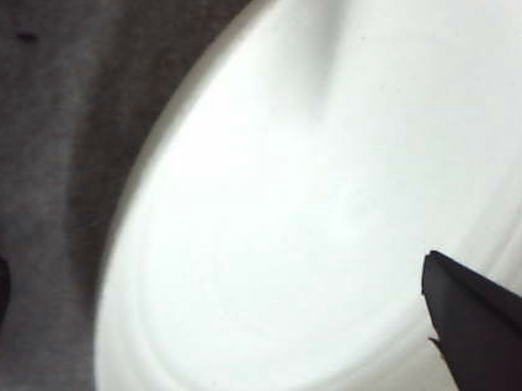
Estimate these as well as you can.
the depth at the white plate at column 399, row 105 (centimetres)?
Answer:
Approximately 17.0 cm
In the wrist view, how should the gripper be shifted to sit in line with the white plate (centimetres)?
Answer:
Right 5.4 cm and up 2.0 cm
